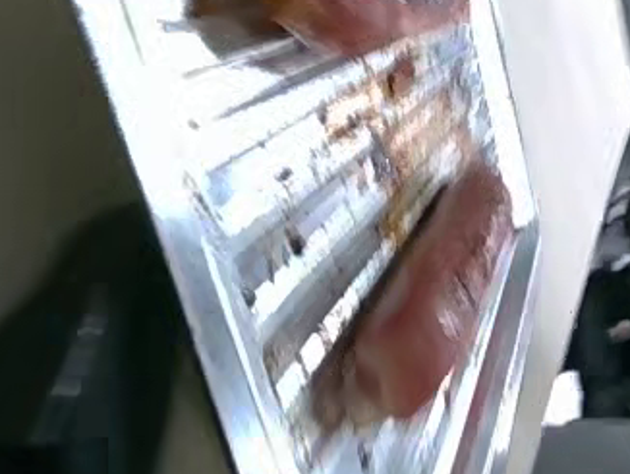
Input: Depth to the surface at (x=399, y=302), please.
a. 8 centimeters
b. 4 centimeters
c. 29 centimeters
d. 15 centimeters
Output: d
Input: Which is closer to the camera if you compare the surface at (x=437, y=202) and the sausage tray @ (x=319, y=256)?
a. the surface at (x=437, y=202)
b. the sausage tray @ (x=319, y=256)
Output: b
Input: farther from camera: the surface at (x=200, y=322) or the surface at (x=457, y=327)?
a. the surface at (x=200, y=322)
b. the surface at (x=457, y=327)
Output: b
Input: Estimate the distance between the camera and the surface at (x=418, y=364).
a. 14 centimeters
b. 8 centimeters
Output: a
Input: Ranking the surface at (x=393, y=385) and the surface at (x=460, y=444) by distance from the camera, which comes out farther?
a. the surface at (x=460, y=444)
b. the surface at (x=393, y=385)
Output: a
